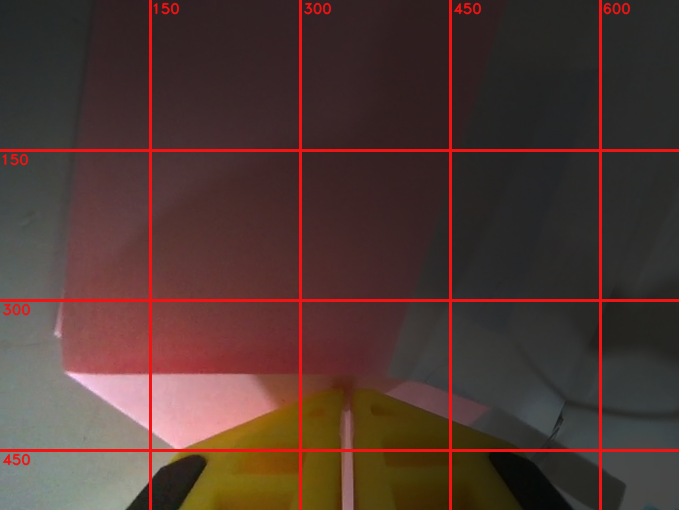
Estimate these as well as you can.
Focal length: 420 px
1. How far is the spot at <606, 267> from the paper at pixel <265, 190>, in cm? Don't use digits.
Forty-five centimetres.
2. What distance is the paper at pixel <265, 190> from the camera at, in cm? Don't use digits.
Eight centimetres.
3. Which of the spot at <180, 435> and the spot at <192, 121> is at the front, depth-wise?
The spot at <192, 121>.
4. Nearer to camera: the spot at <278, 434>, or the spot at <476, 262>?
The spot at <278, 434>.
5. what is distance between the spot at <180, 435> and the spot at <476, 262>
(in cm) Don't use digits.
Thirteen centimetres.
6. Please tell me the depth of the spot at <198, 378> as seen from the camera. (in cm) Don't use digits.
Nine centimetres.
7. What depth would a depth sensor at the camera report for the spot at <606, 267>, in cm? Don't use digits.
Forty-two centimetres.
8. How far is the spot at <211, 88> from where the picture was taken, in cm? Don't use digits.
Seven centimetres.
